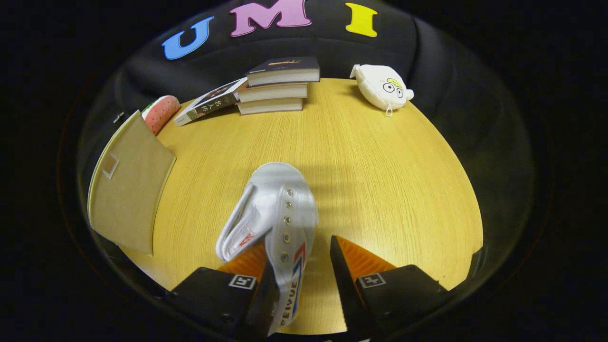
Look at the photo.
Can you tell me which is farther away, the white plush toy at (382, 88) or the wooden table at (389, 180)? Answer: The white plush toy
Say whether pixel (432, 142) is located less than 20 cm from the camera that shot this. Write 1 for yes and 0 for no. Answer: 0
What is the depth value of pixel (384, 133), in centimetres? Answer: 28.8 cm
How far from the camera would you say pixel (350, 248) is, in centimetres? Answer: 11.8 cm
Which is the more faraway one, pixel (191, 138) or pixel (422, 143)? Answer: Pixel (191, 138)
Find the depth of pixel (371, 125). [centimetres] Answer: 30.2 cm
